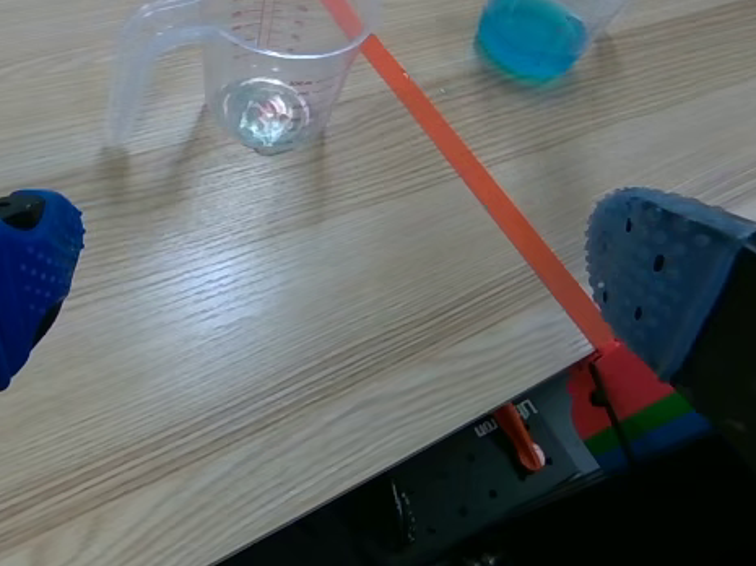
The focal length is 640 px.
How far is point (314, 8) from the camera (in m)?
0.372
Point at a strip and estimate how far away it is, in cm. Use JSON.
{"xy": [509, 218], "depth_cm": 37.8}
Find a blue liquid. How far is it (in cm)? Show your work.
Location: (534, 39)
Opposite edges: (483, 13), (577, 60)
Apparent size = sqrt((577 - 483)^2 + (60 - 13)^2) = 105 px
Physical size: about 7.2 cm
Distance from the camera = focal length * physical size / apparent size = 640 * 7.2 / 105 = 43.9 cm
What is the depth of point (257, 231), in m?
0.344
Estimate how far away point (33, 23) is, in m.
0.407
